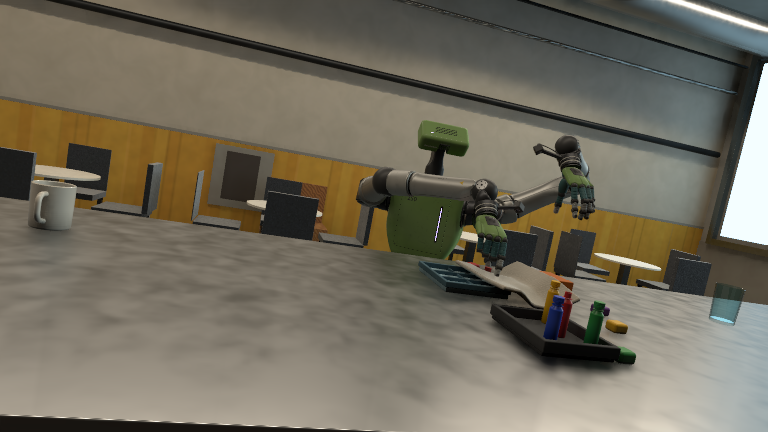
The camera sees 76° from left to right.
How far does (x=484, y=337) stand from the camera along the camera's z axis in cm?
83.3

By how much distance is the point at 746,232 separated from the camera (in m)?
7.605

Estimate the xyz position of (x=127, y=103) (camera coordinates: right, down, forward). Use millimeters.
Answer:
(-3173, -1392, 6041)

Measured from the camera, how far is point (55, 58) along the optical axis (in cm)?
579.4

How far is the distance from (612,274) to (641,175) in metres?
1.681

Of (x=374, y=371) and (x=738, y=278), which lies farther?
(x=738, y=278)

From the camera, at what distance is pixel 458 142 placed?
1733 mm

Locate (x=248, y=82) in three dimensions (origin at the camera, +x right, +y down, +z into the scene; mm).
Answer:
(-1758, -1732, 6336)

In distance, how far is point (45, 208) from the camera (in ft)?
3.237

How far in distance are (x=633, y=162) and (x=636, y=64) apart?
152.0 centimetres

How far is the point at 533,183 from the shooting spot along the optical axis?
7.504m

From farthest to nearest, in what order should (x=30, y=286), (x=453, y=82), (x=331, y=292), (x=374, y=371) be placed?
(x=453, y=82)
(x=331, y=292)
(x=30, y=286)
(x=374, y=371)

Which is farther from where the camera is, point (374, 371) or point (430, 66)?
point (430, 66)

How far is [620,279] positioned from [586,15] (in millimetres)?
4001

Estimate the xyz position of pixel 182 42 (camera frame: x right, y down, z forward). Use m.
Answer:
(-2.513, -2.163, 6.089)

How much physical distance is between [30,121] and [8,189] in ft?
9.383

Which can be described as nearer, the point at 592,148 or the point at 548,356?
the point at 548,356

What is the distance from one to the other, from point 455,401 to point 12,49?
7082 mm

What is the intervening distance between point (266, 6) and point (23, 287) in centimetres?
632.1

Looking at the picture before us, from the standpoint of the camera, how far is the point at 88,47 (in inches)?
230.63

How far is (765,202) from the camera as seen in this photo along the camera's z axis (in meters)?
7.393

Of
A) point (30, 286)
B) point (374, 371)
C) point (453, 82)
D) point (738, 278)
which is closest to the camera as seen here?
point (374, 371)

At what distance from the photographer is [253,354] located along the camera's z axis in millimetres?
597
